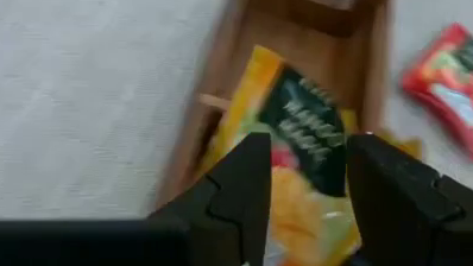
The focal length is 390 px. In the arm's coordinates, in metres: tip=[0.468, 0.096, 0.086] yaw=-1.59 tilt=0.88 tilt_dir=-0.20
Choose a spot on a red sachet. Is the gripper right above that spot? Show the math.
Red sachet: at (458, 80)
Going straight down, the gripper lands at: (257, 199)
Gap right in the picture: about 0.123 m
Gap up in the picture: about 0.076 m
Picture right, in the arm's axes = (cos(yaw), sin(yaw)) = (cos(-1.59), sin(-1.59)) = (-0.019, -1.000)
Picture up, in the arm's axes = (-sin(yaw), cos(yaw)) = (1.000, -0.019)
Move = gap right * picture right + gap up * picture up = 0.123 * (-0.019, -1.000) + 0.076 * (1.000, -0.019) = (0.074, -0.124) m
Target = tip + move = (0.468, 0.096) + (0.074, -0.124) = (0.542, -0.028) m
Length of the move = sqrt(0.074^2 + (-0.124)^2) = 0.144 m
Lined up (within 0.02 m)? 0.144 >= 0.02, so no
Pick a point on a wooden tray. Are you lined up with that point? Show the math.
Wooden tray: at (282, 16)
Going straight down, the gripper lands at: (257, 199)
Gap right in the picture: about 0.008 m
Gap up in the picture: about 0.095 m
Picture right, in the arm's axes = (cos(yaw), sin(yaw)) = (cos(-1.59), sin(-1.59)) = (-0.019, -1.000)
Picture up, in the arm's axes = (-sin(yaw), cos(yaw)) = (1.000, -0.019)
Move = gap right * picture right + gap up * picture up = 0.008 * (-0.019, -1.000) + 0.095 * (1.000, -0.019) = (0.095, -0.010) m
Target = tip + move = (0.468, 0.096) + (0.095, -0.010) = (0.563, 0.086) m
Length of the move = sqrt(0.095^2 + (-0.010)^2) = 0.096 m
Lined up (within 0.02 m)? 0.096 >= 0.02, so no
